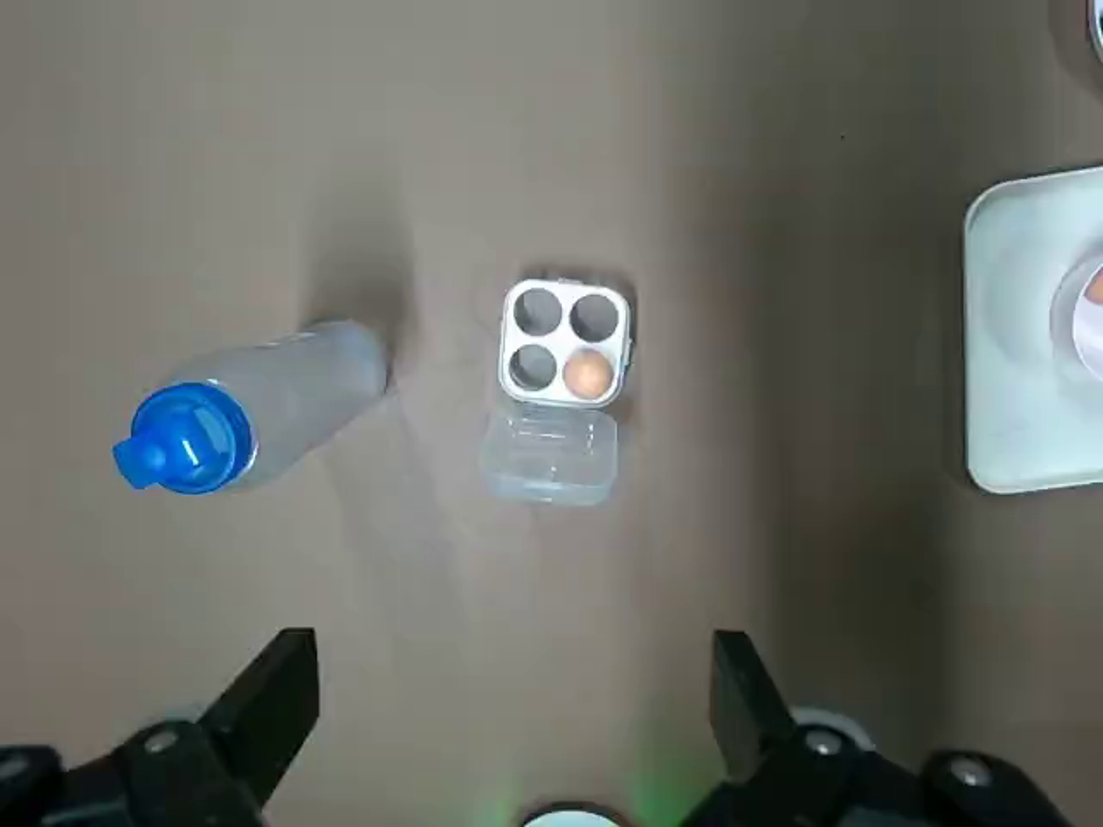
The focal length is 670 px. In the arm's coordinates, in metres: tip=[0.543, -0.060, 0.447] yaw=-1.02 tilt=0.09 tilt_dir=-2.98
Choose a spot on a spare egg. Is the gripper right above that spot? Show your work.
Spare egg: pixel (590, 371)
Where the gripper would land: (570, 380)
Gap right in the image ≈ 0.016 m
Gap up in the image ≈ 0.008 m
Image right, in the arm's axes = (cos(yaw), sin(yaw)) = (cos(-1.02), sin(-1.02)) = (0.523, -0.852)
Image up, in the arm's axes = (-sin(yaw), cos(yaw)) = (0.852, 0.523)
Move = gap right × image right + gap up × image up = 0.016 × (0.523, -0.852) + 0.008 × (0.852, 0.523) = (0.015, -0.009) m
Target = tip + move = (0.543, -0.060) + (0.015, -0.009) = (0.558, -0.069) m
Distance to move = √(0.015² + (-0.009)²) = 0.017 m
Lined up (within 0.02 m)? 0.017 < 0.02, so yes
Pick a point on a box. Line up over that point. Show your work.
Box: pixel (566, 295)
Where the gripper would land: (570, 380)
Gap right in the image ≈ -0.005 m
Gap up in the image ≈ 0.069 m
Image right, in the arm's axes = (cos(yaw), sin(yaw)) = (cos(-1.02), sin(-1.02)) = (0.523, -0.852)
Image up, in the arm's axes = (-sin(yaw), cos(yaw)) = (0.852, 0.523)
Move = gap right × image right + gap up × image up = -0.005 × (0.523, -0.852) + 0.069 × (0.852, 0.523) = (0.056, 0.040) m
Target = tip + move = (0.543, -0.060) + (0.056, 0.040) = (0.599, -0.020) m
Distance to move = √(0.056² + 0.040²) = 0.069 m
Lined up before moving (within 0.02 m)? 0.069 ≥ 0.02, so no
